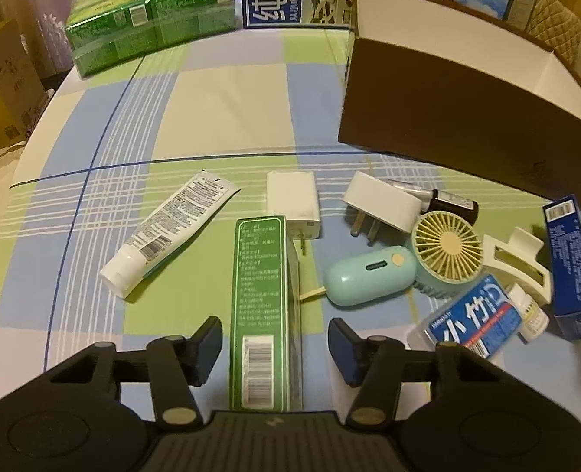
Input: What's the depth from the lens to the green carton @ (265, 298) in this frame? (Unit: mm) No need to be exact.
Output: I'd estimate 167 mm.
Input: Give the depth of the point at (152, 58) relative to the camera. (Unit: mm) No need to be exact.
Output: Estimated at 408 mm.
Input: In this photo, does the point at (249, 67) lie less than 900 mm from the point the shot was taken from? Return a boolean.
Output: True
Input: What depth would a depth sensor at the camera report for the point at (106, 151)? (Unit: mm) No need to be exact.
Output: It's about 305 mm away.
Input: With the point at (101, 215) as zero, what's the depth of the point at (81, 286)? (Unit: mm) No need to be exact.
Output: I'd say -38 mm.
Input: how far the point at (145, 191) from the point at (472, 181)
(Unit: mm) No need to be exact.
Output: About 332 mm apart.
